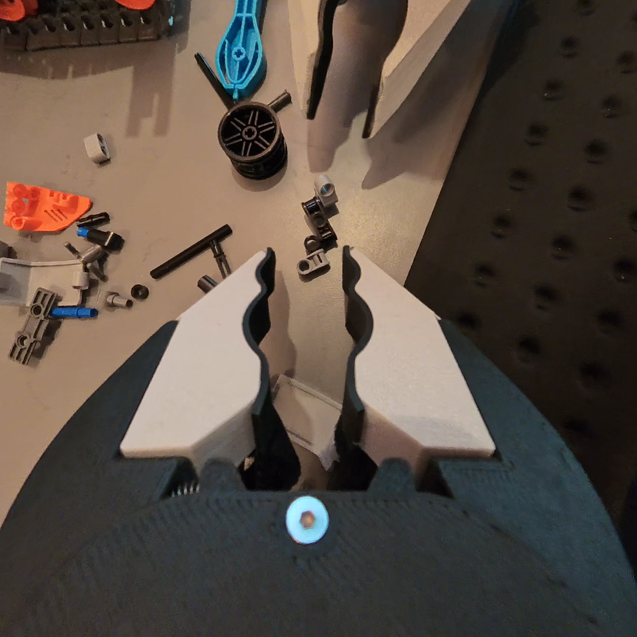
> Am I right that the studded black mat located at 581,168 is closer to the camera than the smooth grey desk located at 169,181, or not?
Yes
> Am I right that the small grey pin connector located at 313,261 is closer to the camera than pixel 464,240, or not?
No
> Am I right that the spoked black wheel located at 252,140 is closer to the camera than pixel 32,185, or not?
Yes
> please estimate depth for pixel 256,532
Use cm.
5.1
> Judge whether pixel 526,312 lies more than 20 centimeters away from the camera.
No
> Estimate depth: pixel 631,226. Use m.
0.132
